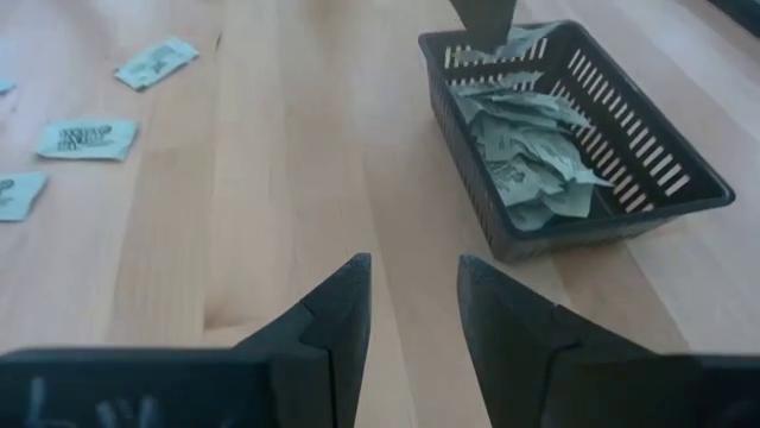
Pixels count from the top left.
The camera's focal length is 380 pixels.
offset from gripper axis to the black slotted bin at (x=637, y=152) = right: 13.6 cm; up: 1.2 cm
